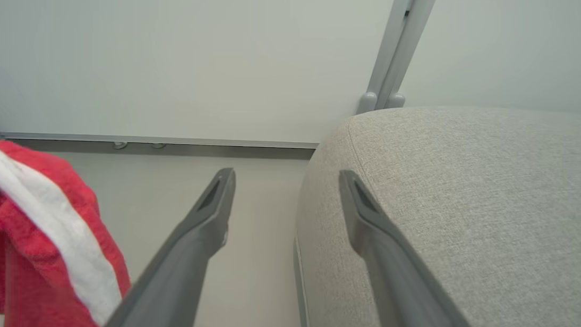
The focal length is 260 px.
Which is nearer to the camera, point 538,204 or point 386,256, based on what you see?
point 386,256

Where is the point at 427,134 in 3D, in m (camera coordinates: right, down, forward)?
(0.155, -0.033, 0.300)

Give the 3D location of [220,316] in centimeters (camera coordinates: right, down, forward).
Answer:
(-12.3, 26.7, 45.2)

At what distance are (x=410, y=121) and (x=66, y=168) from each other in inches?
13.50

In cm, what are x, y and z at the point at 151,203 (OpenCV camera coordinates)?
(-33.4, 9.7, 60.6)

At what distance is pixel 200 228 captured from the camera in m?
0.079

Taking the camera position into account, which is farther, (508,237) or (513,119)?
(513,119)

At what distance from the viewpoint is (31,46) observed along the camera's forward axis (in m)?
0.484

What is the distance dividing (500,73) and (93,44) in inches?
35.63

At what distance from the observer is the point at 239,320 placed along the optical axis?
451 mm

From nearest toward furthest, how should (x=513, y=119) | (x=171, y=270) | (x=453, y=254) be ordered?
(x=171, y=270)
(x=453, y=254)
(x=513, y=119)

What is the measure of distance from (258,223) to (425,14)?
0.563m

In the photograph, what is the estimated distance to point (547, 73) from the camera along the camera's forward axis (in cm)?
61.8

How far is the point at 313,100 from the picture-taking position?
0.629 m

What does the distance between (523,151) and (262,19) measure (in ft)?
1.515

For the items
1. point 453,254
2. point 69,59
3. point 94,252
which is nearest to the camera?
point 94,252

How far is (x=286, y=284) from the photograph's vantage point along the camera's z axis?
0.507 meters

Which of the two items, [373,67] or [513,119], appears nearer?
[513,119]

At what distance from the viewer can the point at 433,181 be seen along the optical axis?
249 millimetres

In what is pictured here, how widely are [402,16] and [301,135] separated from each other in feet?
1.135

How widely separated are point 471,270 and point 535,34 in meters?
0.648

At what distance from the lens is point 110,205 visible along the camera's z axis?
0.589 meters

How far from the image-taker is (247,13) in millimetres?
489
